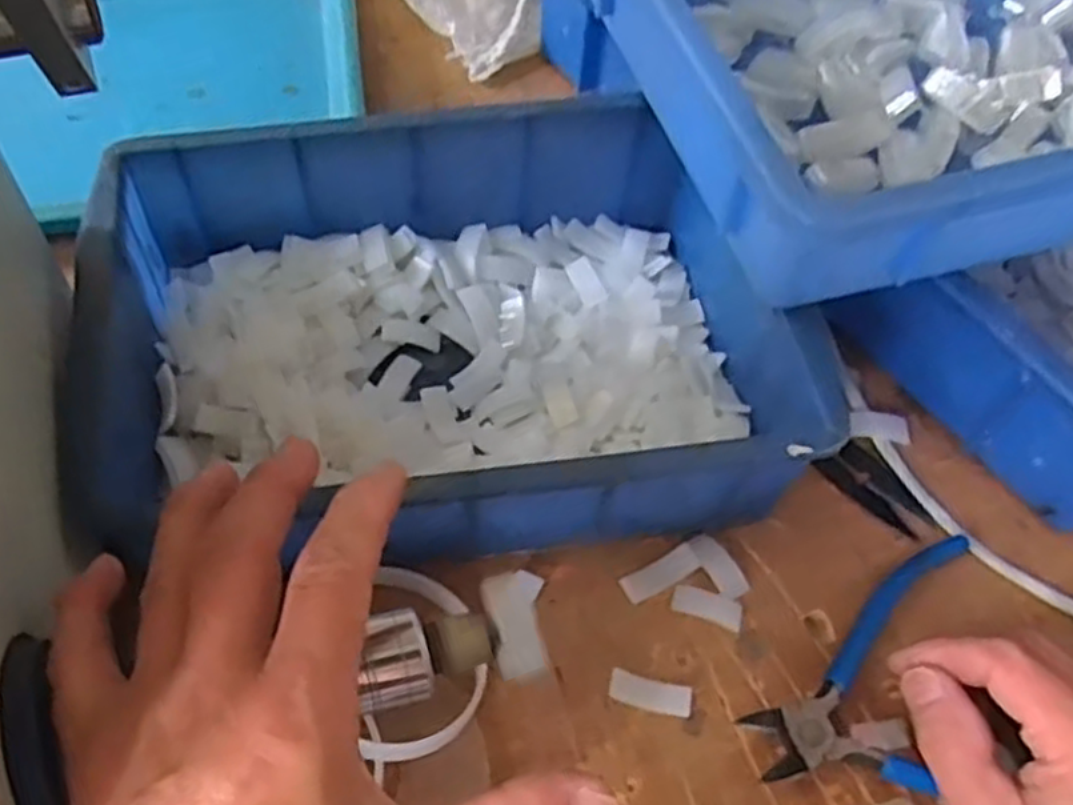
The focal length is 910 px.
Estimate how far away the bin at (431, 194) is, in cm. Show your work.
Endpoints: (57, 407), (829, 333)
Real size ≈ 34.5 cm
Size in the image = √((829 − 57)² + (407 − 333)²) = 776 px
Depth = focal length × real size / size in the image = 910 × 34.5 / 776 = 40.5 cm
